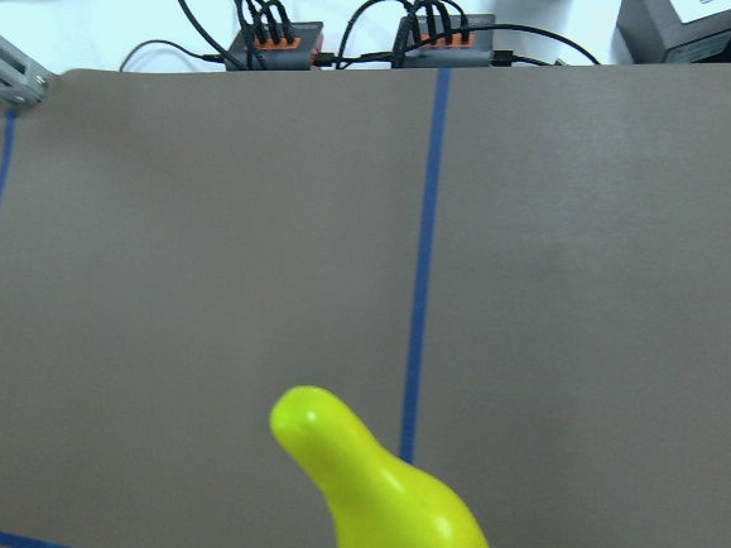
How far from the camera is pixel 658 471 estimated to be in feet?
1.159

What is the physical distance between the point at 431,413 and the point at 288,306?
13.5 centimetres

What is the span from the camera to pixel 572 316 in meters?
0.389

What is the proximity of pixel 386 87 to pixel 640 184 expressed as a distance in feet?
0.670

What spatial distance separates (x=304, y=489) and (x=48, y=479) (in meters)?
0.222

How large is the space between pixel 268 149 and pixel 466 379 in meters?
0.246

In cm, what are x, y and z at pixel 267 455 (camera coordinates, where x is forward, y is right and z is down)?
(42.3, -7.2, 13.2)

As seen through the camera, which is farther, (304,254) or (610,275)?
(304,254)

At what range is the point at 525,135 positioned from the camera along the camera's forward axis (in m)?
0.427

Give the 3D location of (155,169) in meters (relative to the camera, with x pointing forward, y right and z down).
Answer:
(0.510, -0.183, -0.091)

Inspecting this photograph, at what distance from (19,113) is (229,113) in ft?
0.708

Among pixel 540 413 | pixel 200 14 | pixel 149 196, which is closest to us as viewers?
pixel 540 413

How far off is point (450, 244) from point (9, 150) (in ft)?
1.440

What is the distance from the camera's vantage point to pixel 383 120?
461 mm

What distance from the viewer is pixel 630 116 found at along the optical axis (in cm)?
40.9

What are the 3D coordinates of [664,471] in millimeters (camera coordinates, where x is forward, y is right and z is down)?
(353, 182, 120)

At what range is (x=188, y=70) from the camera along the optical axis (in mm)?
661

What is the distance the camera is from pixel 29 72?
1.653 ft

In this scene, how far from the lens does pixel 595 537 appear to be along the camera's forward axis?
1.162 feet

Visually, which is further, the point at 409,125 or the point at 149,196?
the point at 149,196

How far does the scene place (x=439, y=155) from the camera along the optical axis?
442 millimetres

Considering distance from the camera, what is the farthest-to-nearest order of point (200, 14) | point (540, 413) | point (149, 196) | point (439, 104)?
point (200, 14) > point (149, 196) > point (439, 104) > point (540, 413)

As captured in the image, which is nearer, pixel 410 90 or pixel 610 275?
pixel 610 275
